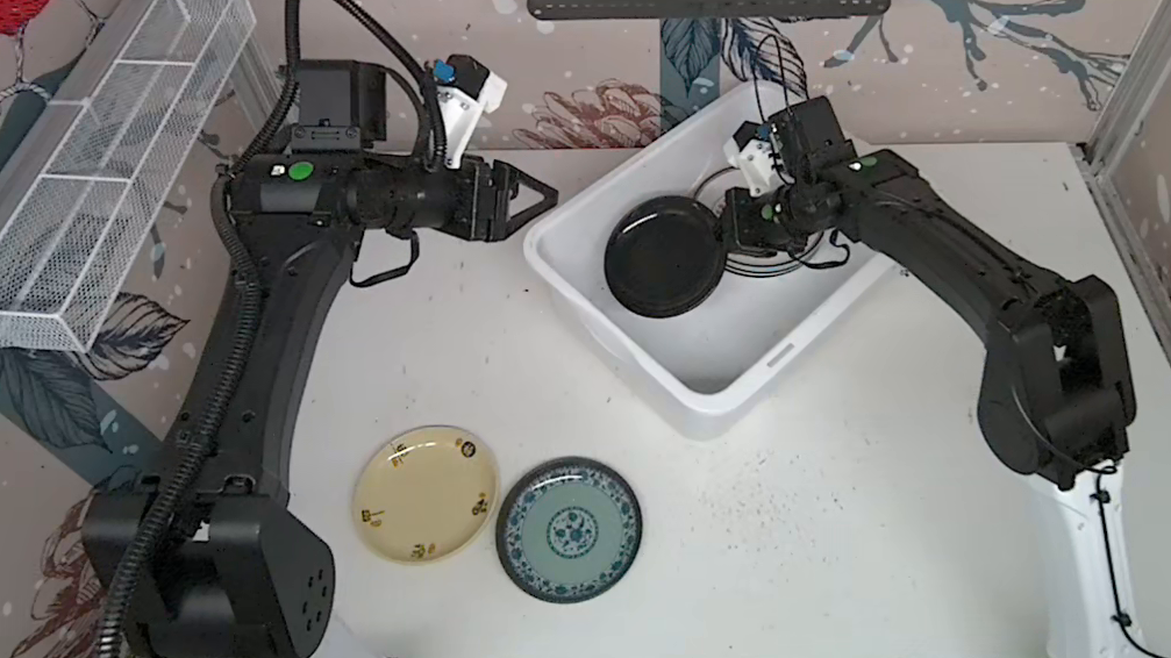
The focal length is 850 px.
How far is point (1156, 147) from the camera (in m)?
1.177
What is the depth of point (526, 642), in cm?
83.1
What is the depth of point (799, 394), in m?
0.990
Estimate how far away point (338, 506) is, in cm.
90.6
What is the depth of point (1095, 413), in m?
0.599
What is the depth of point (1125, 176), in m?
1.253
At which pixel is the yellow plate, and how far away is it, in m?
(426, 495), 0.907 m
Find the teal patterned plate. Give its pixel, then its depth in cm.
(570, 531), 88.2 cm
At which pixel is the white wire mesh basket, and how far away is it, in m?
(47, 280), 0.710 m
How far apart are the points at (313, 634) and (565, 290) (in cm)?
47.0
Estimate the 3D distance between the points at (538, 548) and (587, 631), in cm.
9.5
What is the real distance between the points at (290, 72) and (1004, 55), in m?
0.922
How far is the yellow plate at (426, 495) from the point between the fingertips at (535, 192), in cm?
37.0
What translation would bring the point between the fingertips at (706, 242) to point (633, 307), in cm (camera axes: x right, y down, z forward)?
-8.5, 7.5, -1.0
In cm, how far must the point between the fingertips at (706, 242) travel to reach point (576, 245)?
15.4
